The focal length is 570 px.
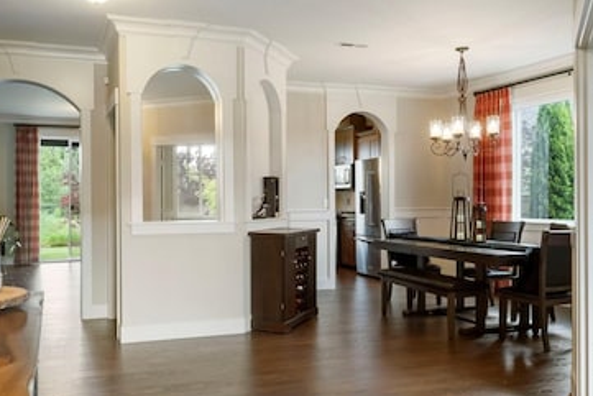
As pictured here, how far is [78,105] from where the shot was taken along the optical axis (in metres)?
5.36

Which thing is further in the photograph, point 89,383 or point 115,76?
point 115,76

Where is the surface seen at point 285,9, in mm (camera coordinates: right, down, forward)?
(-104, -1476, 4519)

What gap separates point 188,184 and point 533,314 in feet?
14.3

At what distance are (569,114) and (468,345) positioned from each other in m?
3.32

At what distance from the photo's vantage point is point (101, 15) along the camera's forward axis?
4446mm

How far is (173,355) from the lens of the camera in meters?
4.20

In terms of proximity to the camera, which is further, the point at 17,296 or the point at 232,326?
the point at 232,326

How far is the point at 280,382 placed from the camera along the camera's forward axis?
366cm

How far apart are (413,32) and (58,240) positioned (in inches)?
342

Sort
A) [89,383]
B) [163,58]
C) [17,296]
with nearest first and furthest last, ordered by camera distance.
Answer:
[17,296], [89,383], [163,58]

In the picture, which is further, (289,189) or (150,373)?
(289,189)

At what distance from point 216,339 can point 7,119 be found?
7.63 meters

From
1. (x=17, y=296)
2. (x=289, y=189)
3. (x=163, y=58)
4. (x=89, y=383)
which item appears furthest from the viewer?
(x=289, y=189)

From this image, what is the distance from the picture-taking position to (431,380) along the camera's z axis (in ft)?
12.4

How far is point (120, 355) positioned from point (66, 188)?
770 cm

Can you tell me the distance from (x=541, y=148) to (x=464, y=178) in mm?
1220

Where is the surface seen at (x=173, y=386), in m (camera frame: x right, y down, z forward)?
(-0.79, 1.20, 3.51)

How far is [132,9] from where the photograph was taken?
4.35 m

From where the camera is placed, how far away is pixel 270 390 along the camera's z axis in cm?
350

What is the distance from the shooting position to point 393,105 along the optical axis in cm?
799

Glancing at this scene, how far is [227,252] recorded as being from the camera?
4.98 metres

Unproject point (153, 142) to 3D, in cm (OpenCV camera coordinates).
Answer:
(-199, -77, 771)
